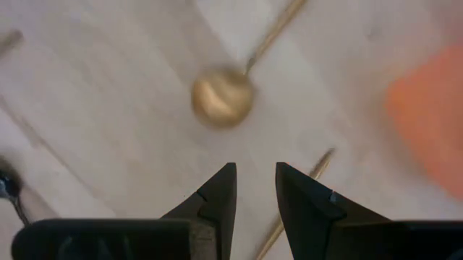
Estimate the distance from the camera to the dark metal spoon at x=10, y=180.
22.5 centimetres.
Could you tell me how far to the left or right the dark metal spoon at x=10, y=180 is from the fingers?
22.8 centimetres left.
